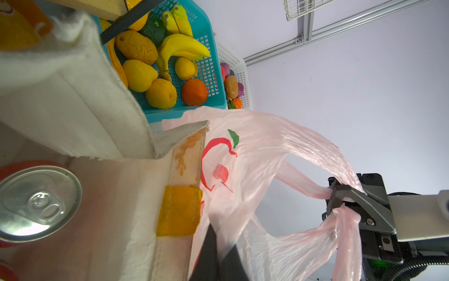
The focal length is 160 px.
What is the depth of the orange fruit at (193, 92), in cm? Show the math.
Actual size ≈ 7.3 cm
Opposite edges: (181, 92), (207, 92)
Apparent size = 207 - 181 = 26 px
Depth = focal length · actual size / apparent size = 160 · 7.3 / 26 = 44.9 cm
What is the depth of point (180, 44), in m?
0.389
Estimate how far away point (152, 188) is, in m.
0.154
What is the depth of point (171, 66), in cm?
44.6
